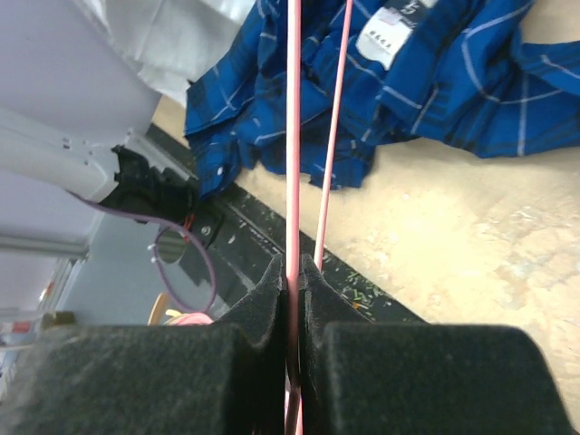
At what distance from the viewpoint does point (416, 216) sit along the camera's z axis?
1.196ft

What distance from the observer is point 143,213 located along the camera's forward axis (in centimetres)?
51.3

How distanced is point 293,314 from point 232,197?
1.549ft

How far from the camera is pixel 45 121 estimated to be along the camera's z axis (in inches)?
25.74

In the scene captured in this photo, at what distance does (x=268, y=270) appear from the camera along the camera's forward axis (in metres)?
0.12

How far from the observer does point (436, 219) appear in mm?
352

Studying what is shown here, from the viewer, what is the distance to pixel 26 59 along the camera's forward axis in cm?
59.5

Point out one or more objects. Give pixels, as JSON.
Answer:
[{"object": "hanger", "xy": [292, 136]}]

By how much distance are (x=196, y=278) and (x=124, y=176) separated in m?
0.18

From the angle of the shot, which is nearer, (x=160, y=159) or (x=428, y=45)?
(x=428, y=45)

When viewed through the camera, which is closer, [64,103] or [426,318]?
[426,318]

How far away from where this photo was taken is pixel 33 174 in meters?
0.40

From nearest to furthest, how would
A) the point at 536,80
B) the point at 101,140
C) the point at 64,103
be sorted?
the point at 536,80 < the point at 64,103 < the point at 101,140

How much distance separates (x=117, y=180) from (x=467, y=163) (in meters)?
0.42

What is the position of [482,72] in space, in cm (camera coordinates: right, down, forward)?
(15.1, -12.2, 28.5)

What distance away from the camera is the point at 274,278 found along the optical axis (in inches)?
4.36

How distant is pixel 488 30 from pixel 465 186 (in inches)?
5.23

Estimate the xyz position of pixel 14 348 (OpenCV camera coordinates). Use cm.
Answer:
(-55.1, 24.7, 68.8)
